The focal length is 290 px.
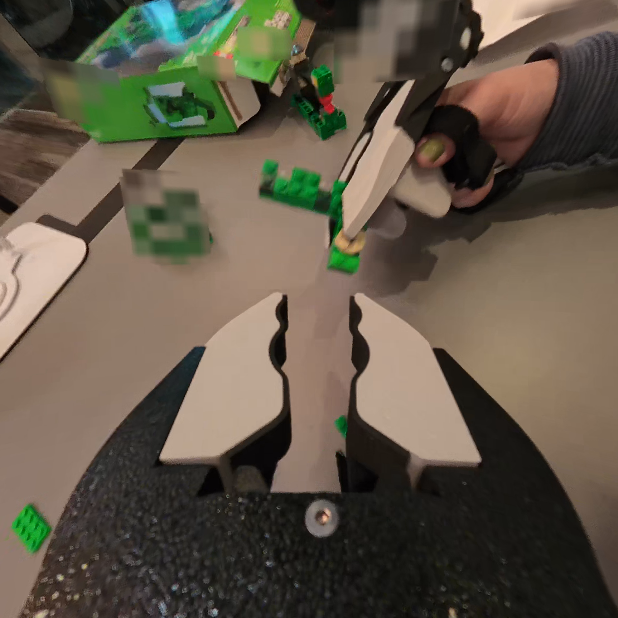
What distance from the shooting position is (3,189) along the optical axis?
6.727 feet

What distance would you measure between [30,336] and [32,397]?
7.5 cm

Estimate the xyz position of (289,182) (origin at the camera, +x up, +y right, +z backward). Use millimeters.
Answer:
(69, -10, -160)

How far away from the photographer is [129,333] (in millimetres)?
279

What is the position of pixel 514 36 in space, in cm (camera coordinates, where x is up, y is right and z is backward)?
(30.7, 23.2, -32.6)

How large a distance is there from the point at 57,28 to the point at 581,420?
3.000m

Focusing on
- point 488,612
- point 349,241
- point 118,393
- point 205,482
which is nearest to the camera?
point 488,612

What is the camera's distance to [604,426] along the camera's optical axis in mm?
156

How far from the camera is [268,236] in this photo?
0.291m

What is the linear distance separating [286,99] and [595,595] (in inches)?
18.98

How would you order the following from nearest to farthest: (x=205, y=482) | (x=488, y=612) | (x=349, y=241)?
(x=488, y=612), (x=205, y=482), (x=349, y=241)

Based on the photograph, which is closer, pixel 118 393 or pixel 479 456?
pixel 479 456

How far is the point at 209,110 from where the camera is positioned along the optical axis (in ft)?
1.188

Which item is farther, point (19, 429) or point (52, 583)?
point (19, 429)

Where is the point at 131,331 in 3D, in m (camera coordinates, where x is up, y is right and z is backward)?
(-0.021, -0.168, -0.280)

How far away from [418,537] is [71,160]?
2.088 ft

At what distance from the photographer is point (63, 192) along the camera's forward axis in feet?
1.418

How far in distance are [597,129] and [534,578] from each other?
25.1 centimetres

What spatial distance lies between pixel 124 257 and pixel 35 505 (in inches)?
9.22

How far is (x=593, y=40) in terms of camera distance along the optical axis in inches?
6.48

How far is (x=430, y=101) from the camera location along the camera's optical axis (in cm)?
14.5

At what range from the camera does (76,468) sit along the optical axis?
23.0cm

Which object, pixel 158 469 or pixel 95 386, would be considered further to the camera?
pixel 95 386
